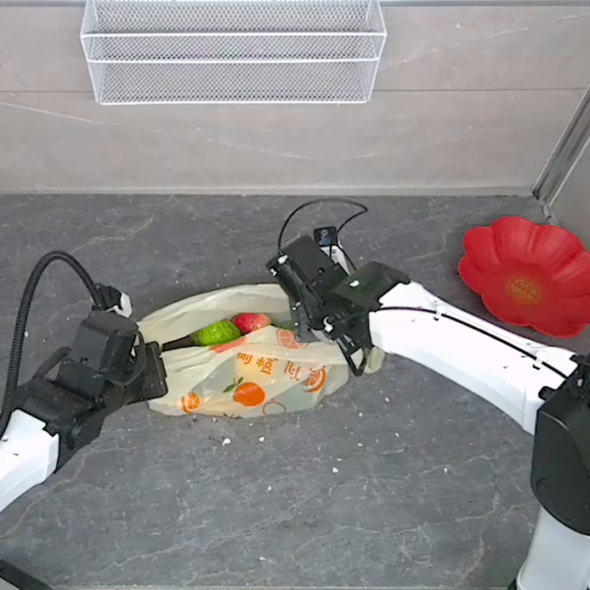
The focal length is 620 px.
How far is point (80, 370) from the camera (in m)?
0.644
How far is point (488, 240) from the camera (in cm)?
112.3
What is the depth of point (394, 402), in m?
0.950
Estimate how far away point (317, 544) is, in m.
0.824
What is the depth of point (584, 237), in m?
1.133
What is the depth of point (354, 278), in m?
0.651
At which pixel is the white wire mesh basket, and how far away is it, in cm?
(173, 39), 98.7 cm
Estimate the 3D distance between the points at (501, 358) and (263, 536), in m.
0.461
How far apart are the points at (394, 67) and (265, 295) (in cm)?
48.1
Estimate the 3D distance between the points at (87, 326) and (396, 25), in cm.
70.5
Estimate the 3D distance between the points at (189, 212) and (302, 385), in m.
0.453
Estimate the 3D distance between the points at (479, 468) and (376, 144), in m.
0.595
